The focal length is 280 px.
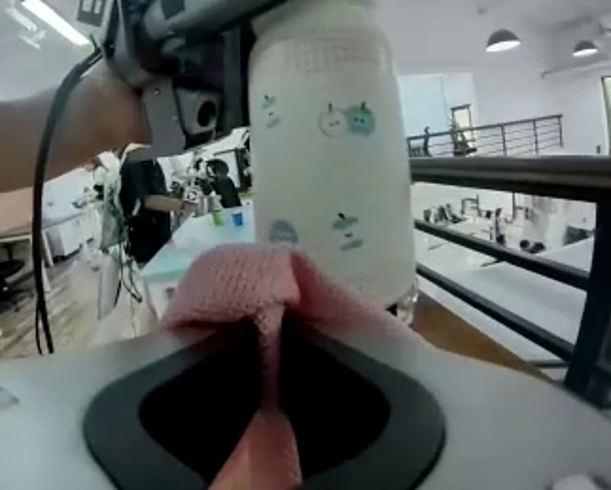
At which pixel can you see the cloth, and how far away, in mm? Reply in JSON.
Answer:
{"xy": [241, 280], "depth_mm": 106}

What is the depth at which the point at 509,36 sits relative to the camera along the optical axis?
2.912 m

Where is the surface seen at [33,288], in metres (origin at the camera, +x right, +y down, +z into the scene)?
(-3.475, 0.757, 2.836)

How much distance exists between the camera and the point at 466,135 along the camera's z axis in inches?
199.87

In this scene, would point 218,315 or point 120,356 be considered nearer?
point 120,356

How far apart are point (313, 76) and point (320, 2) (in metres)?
0.034

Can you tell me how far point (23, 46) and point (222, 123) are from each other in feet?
15.824

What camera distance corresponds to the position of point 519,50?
4.178 metres

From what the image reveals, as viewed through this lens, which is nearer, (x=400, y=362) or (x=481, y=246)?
(x=400, y=362)

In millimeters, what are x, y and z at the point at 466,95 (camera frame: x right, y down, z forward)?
(3283, -2801, 4805)

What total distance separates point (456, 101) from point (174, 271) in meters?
5.962

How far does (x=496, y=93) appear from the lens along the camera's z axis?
4603 millimetres

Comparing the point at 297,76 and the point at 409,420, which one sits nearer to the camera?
the point at 409,420

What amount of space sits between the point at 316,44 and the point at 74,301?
11.854ft

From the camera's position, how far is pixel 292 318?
0.364 feet

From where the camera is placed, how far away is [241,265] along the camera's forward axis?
10.8cm

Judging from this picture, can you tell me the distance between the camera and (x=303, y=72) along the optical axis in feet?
0.313

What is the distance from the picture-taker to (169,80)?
143 millimetres
